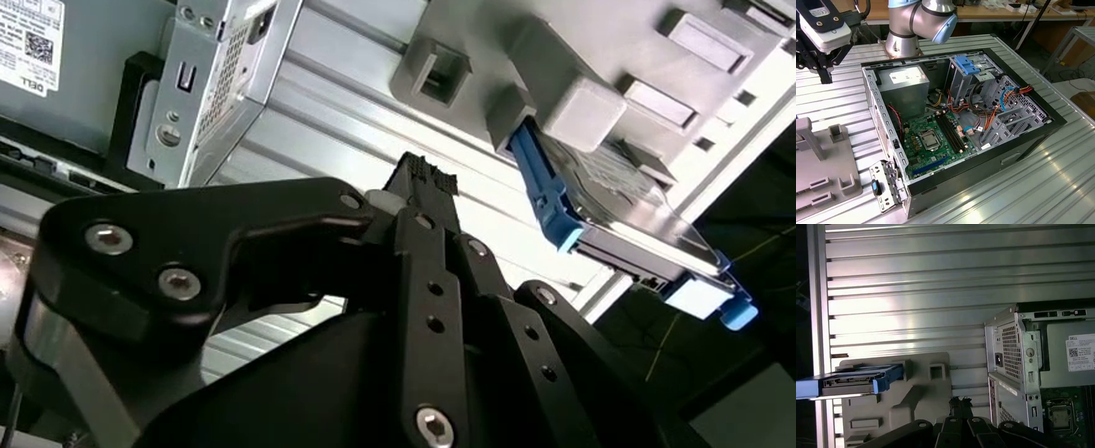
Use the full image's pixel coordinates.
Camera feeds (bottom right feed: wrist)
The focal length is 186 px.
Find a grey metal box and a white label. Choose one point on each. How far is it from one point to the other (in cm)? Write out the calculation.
Grey metal box: pixel (1069, 374), depth ~ 21.8 cm
White label: pixel (1082, 346), depth ~ 21.9 cm
Difference across the image ~ 3.7 cm
Depth difference = 21.9 - 21.8 = 0.1 cm
Total distance = sqrt(difference across the image**2 + depth difference**2) = sqrt(3.7**2 + 0.1**2) = 3.7 cm
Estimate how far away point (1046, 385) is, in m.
0.217
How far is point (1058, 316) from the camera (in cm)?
21.0
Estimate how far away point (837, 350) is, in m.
0.371
